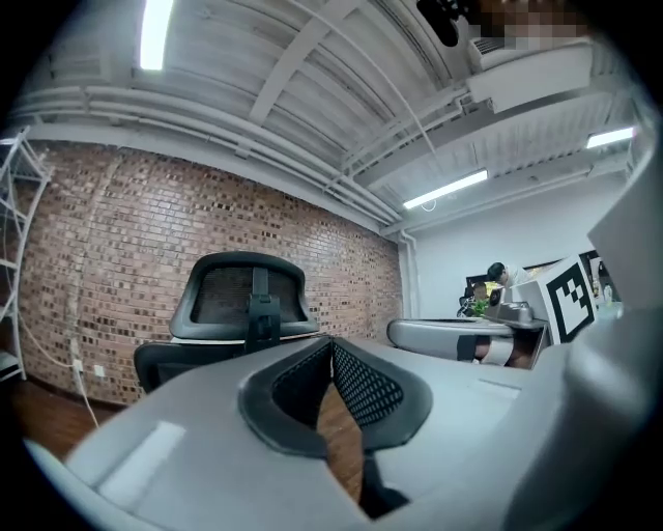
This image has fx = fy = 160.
<question>In this photo, does the spot at pixel [412, 267] lie less than 500 cm from the point the shot was taken from?
a: Yes
b: No</question>
<answer>a</answer>
<question>The spot at pixel [439, 280] is how far from the camera?
a: 145 cm
b: 273 cm
c: 41 cm
d: 77 cm</question>
<answer>b</answer>
<question>Give me the range from the camera to the spot at pixel [282, 210].
a: 121 cm
b: 175 cm
c: 251 cm
d: 362 cm</question>
<answer>b</answer>
<question>What's the z-distance of the spot at pixel [468, 226] from the camera?
a: 112 cm
b: 243 cm</question>
<answer>b</answer>
<question>Quick one: the spot at pixel [351, 118] nearer the lens than the spot at pixel [426, 204]?
a: Yes
b: No</question>
<answer>a</answer>
<question>Give me the depth of the spot at pixel [445, 141].
a: 254 cm
b: 125 cm
c: 514 cm</question>
<answer>b</answer>
<question>Determine the distance from the spot at pixel [426, 204] to the spot at pixel [282, 210].
a: 358 cm
b: 177 cm
c: 252 cm</question>
<answer>c</answer>
